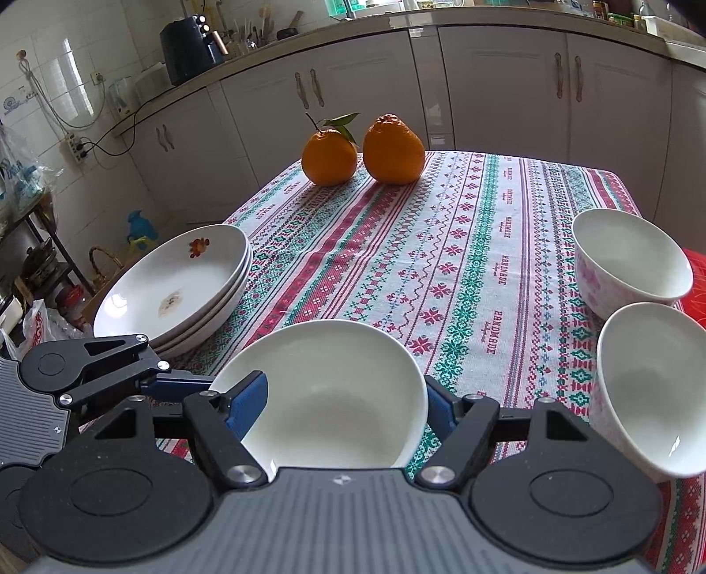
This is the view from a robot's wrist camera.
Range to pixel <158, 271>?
34.4 cm.
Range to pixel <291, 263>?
32.6 cm.
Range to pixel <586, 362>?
17.4 cm.
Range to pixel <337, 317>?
26.0 cm.
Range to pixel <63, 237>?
119.4 cm.
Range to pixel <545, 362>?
18.6 cm.
